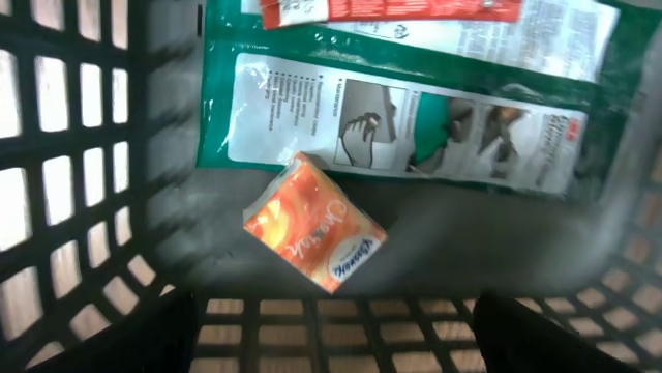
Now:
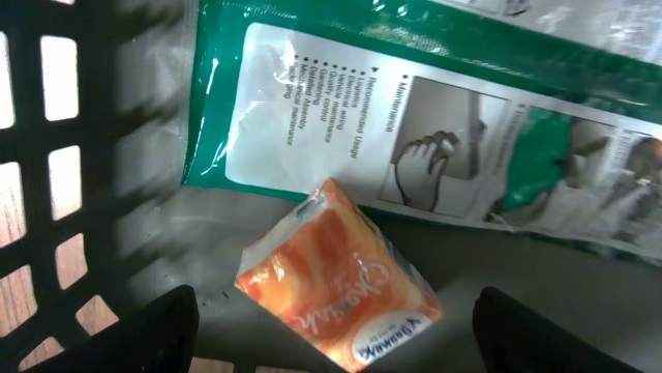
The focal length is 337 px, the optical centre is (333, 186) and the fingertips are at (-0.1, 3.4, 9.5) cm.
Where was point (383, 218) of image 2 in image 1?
[337, 177]
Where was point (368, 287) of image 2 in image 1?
[333, 217]
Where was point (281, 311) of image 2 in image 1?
[277, 243]
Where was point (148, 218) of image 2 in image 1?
[169, 197]
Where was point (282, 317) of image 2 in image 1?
[278, 248]
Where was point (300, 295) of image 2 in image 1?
[289, 229]
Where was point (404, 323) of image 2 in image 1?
[362, 244]
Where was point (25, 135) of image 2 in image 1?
[102, 131]
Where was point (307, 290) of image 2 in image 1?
[294, 224]
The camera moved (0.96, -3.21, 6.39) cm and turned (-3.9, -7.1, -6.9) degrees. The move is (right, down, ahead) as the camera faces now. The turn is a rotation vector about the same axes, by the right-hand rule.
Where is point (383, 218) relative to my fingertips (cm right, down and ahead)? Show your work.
In image 1: (337, 177)
Lens distortion: small
Corrected for the turn = (337, 177) rotated by (3.9, 7.1, 6.9) degrees = (382, 157)
Disparity in y = 157 − 218 = -61 px
Pixels from centre = 157 − 186 = -29 px
Depth = (focal length × move down − pixels from centre × move ahead) / disparity = (337 × (-3.21) − (-29) × 6.39) / (-61) = (-1081.77 − (-185.31)) / (-61) = -896.46 / (-61) = 14.7 cm
Right of the camera = (x − centre x) × depth / focal length = (383 − 333) × 14.7 / 337 = 2.2 cm
Down from the camera = (y − centre y) × depth / focal length = (218 − 186) × 14.7 / 337 = 1.4 cm
From the fingertips = (right, down, depth) − fingertips = (2.2, 1.4, 14.7) − (-0.1, 3.4, 9.5) = (2.3, -2.0, 5.2) cm
Would the fingertips close on that exact spot? no
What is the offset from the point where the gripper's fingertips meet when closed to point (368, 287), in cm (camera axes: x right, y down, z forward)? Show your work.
In image 1: (333, 217)
Lens distortion: small
Corrected for the turn = (333, 217) rotated by (3.9, 7.1, 6.9) degrees = (372, 196)
Disparity in y = 196 − 287 = -91 px
Pixels from centre = 196 − 186 = 10 px
Depth = (focal length × move down − pixels from centre × move ahead) / disparity = (337 × (-3.21) − 10 × 6.39) / (-91) = (-1081.77 − 63.9) / (-91) = -1145.67 / (-91) = 12.6 cm
Right of the camera = (x − centre x) × depth / focal length = (368 − 333) × 12.6 / 337 = 1.3 cm
Down from the camera = (y − centre y) × depth / focal length = (287 − 186) × 12.6 / 337 = 3.8 cm
From the fingertips = (right, down, depth) − fingertips = (1.3, 3.8, 12.6) − (-0.1, 3.4, 9.5) = (1.4, 0.4, 3.1) cm
Would the fingertips close on that exact spot? no
